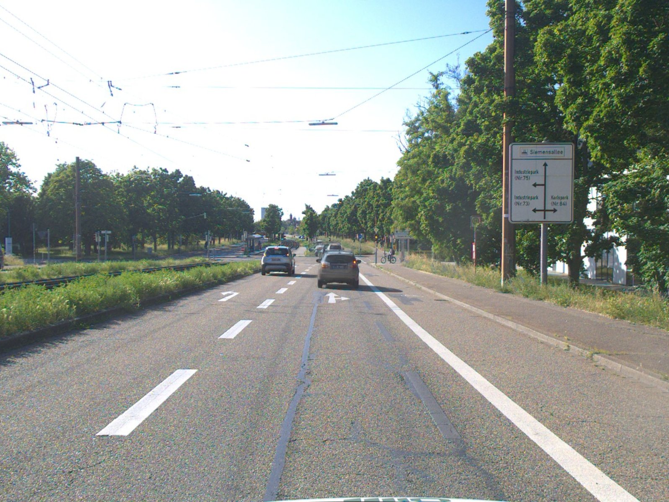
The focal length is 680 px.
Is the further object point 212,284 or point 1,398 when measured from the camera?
point 212,284

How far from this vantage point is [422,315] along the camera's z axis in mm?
15655

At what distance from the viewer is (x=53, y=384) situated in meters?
7.52

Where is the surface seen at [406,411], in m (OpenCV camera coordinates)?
(0.67, 1.42, 6.26)

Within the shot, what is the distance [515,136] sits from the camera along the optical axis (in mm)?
25548

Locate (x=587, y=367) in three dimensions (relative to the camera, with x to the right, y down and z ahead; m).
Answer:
(3.36, 1.48, 8.84)

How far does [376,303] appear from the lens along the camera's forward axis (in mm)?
19035

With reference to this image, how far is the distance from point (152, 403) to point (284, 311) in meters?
9.67

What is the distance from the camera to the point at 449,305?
19114 mm

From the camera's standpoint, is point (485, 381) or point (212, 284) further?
point (212, 284)

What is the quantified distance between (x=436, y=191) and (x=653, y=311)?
24381 mm

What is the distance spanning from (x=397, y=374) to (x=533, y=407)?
6.75ft

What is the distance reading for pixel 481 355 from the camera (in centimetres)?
981

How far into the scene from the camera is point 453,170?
38.2 metres

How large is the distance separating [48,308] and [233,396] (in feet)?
21.2

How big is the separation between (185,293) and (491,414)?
16.8 m

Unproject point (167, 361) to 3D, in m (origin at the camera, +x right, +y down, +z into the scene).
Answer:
(-2.18, 1.38, 8.93)

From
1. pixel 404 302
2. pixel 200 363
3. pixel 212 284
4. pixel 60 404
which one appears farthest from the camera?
pixel 212 284

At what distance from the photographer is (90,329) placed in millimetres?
12227

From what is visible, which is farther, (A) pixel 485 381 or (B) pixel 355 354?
(B) pixel 355 354

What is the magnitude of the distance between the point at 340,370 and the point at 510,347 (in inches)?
144

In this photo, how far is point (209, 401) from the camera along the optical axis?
6.68 metres

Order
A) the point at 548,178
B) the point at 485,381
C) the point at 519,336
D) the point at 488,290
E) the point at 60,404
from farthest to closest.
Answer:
the point at 488,290, the point at 548,178, the point at 519,336, the point at 485,381, the point at 60,404
